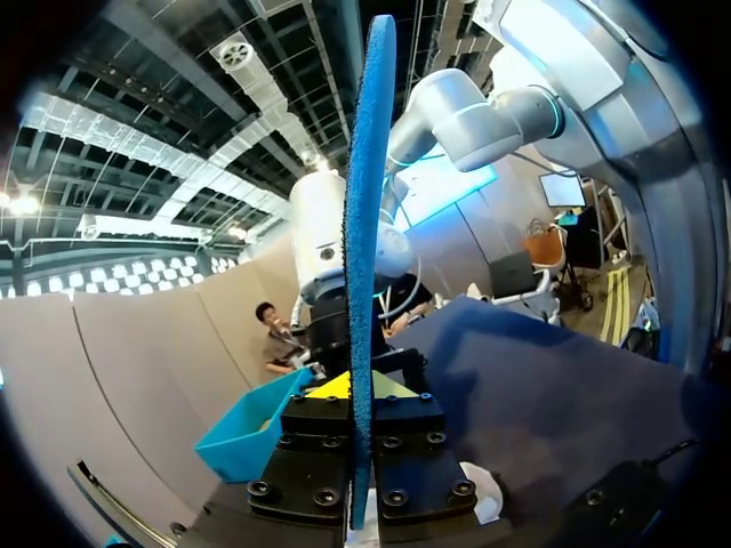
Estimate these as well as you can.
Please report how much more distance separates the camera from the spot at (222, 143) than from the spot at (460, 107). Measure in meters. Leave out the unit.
3.634
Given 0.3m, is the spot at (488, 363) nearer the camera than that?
no
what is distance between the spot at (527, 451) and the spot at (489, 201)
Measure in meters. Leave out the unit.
2.238
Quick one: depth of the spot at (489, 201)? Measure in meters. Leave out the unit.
1.976
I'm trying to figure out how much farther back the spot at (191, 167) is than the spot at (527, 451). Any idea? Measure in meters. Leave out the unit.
3.595
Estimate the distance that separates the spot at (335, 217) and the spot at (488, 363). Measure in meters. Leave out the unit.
0.451
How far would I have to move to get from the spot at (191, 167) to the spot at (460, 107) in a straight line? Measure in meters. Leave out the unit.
5.636
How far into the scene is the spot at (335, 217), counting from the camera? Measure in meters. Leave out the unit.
0.289
